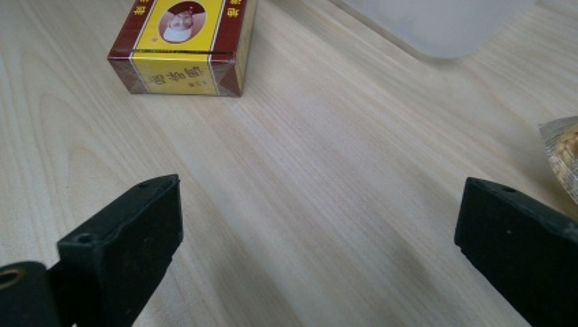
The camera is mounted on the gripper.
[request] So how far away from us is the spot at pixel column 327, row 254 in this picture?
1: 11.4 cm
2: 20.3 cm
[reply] 1: 11.4 cm
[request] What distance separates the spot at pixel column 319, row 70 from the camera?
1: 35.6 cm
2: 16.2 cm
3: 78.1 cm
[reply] 2: 16.2 cm
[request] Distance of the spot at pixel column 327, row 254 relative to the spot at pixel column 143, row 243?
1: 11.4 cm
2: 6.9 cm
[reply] 2: 6.9 cm
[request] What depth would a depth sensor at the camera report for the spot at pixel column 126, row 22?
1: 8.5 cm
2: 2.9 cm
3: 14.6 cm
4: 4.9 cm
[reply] 3: 14.6 cm
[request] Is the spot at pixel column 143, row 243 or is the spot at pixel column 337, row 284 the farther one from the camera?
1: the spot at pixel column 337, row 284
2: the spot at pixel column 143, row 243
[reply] 1: the spot at pixel column 337, row 284
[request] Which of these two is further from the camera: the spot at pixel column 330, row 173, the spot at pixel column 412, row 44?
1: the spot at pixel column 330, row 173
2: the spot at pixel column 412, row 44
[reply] 2: the spot at pixel column 412, row 44
